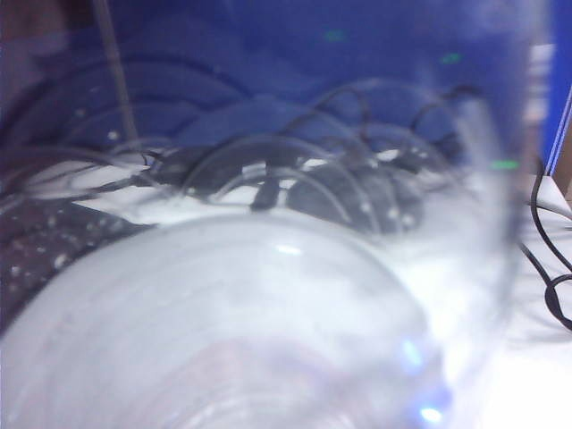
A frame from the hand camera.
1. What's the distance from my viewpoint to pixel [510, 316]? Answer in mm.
286 mm
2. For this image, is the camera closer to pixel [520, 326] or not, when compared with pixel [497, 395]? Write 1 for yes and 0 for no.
0
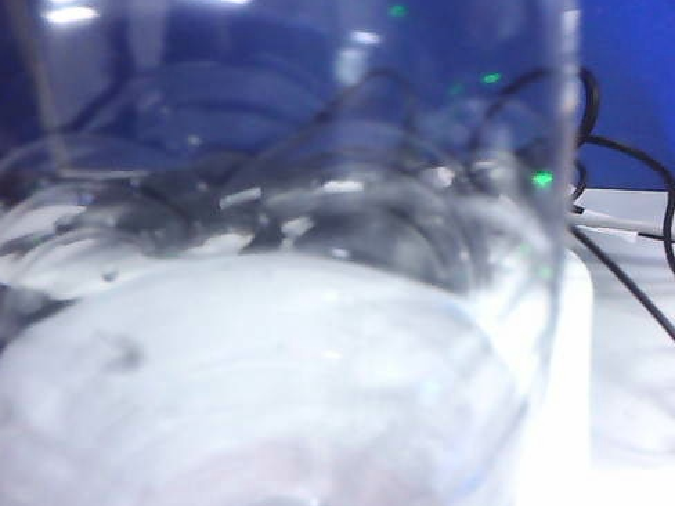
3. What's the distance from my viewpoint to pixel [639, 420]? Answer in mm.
292 mm
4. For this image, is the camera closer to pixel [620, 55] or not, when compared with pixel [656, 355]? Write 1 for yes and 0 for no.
0
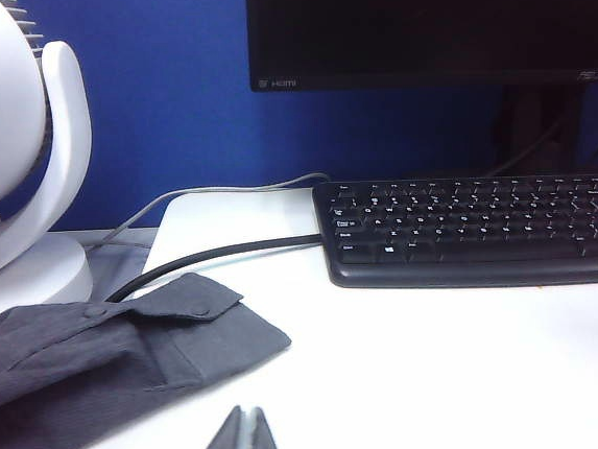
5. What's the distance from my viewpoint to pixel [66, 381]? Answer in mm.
227 mm
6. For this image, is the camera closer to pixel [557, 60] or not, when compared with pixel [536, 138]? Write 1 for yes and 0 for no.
1
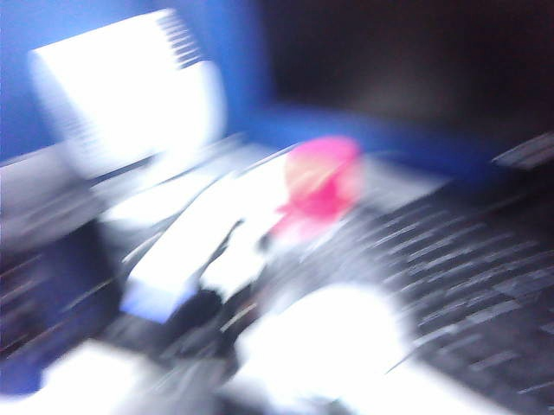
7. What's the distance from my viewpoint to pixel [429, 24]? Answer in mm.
301 mm
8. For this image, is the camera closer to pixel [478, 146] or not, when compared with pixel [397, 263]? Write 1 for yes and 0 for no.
1
